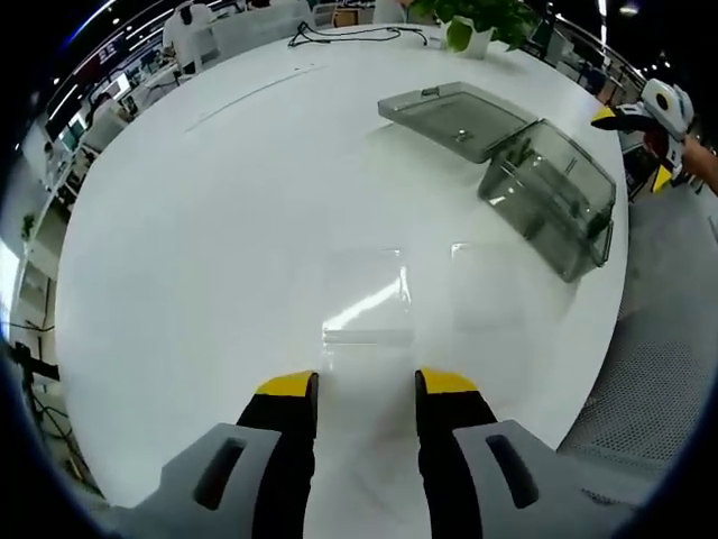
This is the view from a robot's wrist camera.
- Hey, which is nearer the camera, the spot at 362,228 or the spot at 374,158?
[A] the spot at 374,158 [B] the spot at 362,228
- B
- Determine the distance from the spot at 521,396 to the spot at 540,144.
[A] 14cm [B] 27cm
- B
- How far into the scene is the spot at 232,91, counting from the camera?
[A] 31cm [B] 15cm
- A
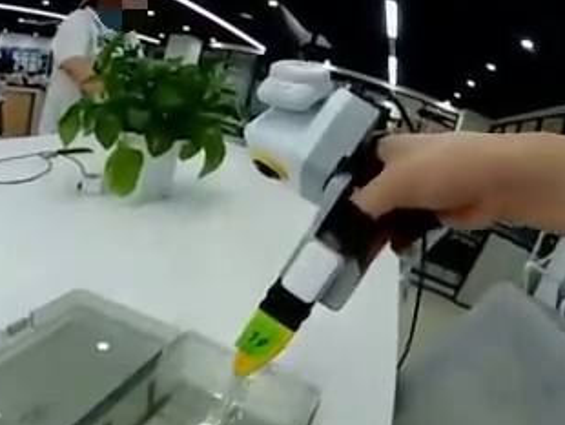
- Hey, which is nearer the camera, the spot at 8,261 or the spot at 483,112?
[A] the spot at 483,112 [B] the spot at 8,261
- B
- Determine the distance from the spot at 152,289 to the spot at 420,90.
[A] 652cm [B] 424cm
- A
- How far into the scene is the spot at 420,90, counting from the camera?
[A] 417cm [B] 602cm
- B
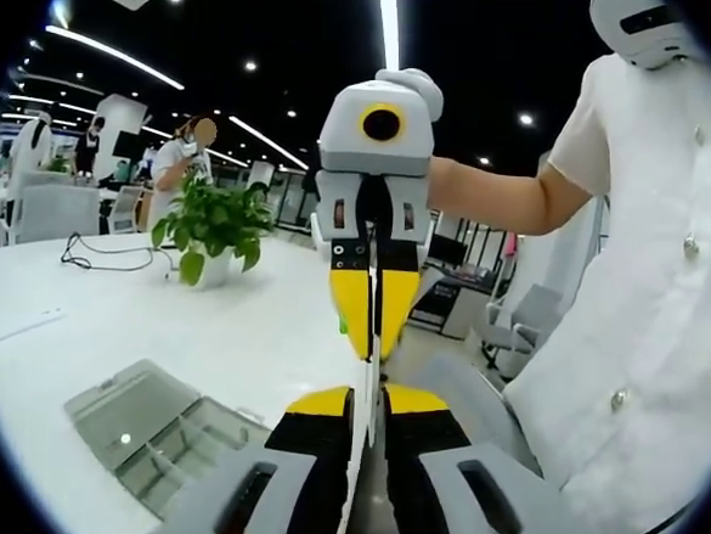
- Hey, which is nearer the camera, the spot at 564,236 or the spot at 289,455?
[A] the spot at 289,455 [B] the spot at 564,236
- A
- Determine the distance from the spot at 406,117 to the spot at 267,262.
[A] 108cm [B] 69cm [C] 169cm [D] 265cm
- A
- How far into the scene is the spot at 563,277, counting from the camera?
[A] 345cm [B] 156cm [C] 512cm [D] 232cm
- B
